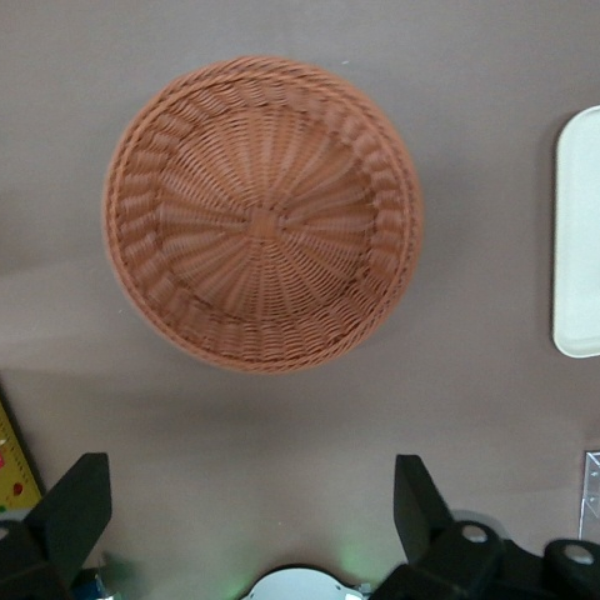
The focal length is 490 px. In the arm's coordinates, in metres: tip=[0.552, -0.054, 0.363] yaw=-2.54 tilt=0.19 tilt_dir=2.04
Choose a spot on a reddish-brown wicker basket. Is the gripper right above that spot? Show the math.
Reddish-brown wicker basket: at (261, 213)
Where the gripper would land: (286, 237)
Gap right in the image ≈ -0.024 m
Gap up in the image ≈ 0.026 m
Image right, in the arm's axes = (cos(yaw), sin(yaw)) = (cos(-2.54), sin(-2.54)) = (-0.824, -0.566)
Image up, in the arm's axes = (-sin(yaw), cos(yaw)) = (0.566, -0.824)
Move = gap right * image right + gap up * image up = -0.024 * (-0.824, -0.566) + 0.026 * (0.566, -0.824) = (0.034, -0.008) m
Target = tip + move = (0.552, -0.054) + (0.034, -0.008) = (0.586, -0.062) m
Distance to move = sqrt(0.034^2 + (-0.008)^2) = 0.035 m
Lined up (within 0.02 m)? 0.035 >= 0.02, so no
